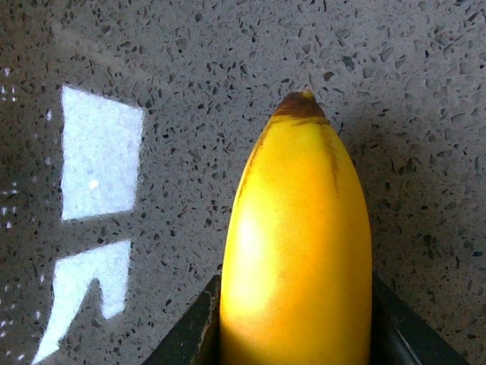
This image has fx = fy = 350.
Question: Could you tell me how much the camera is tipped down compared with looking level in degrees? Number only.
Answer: 74

